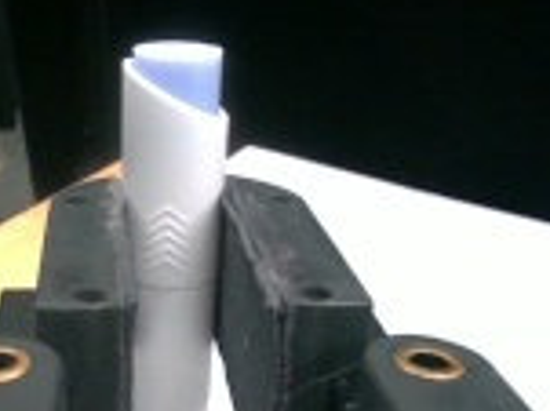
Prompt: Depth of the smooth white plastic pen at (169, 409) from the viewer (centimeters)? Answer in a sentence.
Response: The camera sees the smooth white plastic pen at (169, 409) at a depth of 11.3 centimeters.

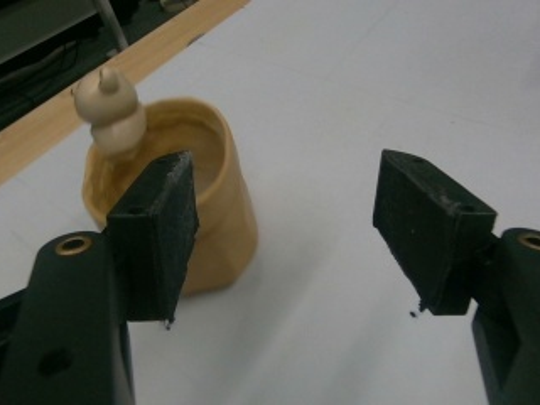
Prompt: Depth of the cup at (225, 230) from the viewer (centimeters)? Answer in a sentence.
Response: The camera sees the cup at (225, 230) at a depth of 17.0 centimeters.

